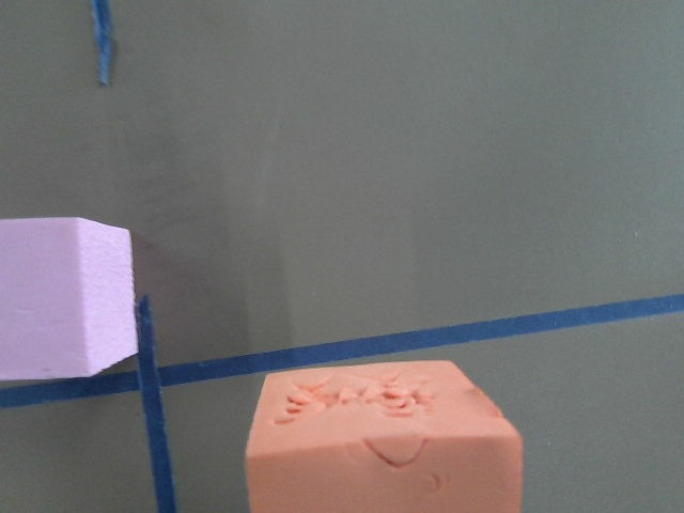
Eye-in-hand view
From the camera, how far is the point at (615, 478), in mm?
274 mm from the camera.
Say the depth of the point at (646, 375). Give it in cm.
Approximately 27.7 cm.
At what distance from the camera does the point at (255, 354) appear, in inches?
It's roughly 9.9 in from the lens.
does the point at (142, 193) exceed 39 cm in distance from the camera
no
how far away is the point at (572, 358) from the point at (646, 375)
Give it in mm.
About 45 mm.
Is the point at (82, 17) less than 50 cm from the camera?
yes
